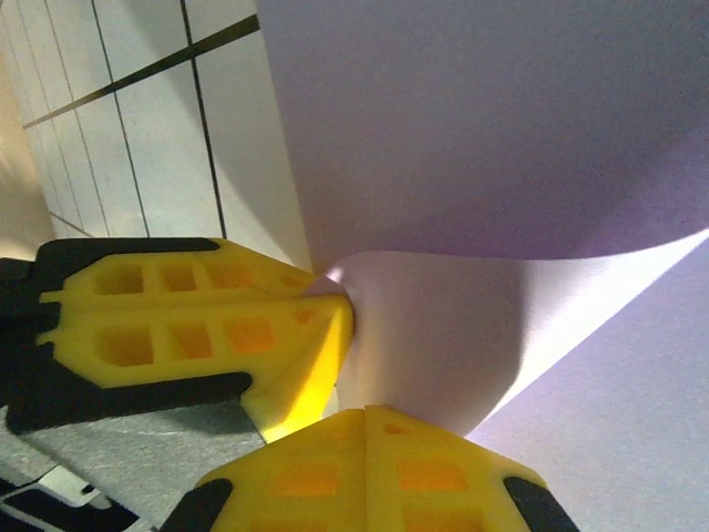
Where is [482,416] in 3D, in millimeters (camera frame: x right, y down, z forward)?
(26, 29, 88)

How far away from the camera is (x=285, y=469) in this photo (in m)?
0.069

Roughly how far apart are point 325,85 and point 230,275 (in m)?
0.051

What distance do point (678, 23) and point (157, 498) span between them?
0.114 meters

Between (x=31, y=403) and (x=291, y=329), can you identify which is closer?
(x=31, y=403)

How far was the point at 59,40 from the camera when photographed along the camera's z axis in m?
0.270

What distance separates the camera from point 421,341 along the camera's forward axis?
3.75 inches

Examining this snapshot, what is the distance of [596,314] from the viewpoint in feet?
0.221

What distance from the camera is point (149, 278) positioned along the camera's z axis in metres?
0.100

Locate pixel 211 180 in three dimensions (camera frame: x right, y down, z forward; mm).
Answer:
(-52, -33, 160)

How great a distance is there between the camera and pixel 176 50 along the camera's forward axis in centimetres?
15.1

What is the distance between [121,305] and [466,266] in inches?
2.82

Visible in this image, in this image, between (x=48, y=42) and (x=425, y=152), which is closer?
(x=425, y=152)

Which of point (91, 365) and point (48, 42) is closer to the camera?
point (91, 365)

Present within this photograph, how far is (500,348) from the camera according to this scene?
0.267ft

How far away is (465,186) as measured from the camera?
0.260 feet

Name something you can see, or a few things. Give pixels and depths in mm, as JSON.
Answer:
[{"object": "paper", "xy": [497, 144], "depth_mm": 72}]
